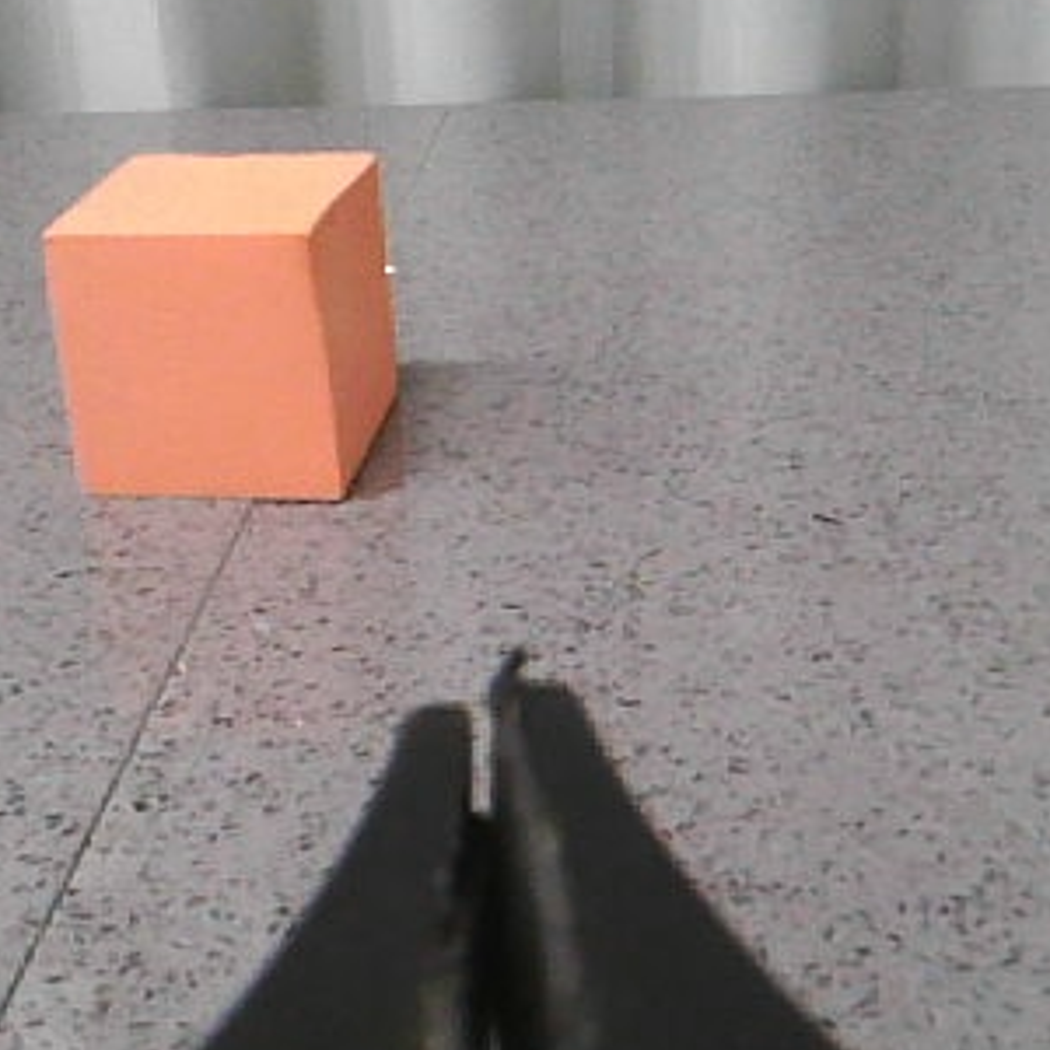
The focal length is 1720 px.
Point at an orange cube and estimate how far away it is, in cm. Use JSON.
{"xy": [218, 320], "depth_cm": 36.5}
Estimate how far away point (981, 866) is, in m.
0.255
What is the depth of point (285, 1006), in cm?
7.8
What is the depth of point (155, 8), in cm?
69.4
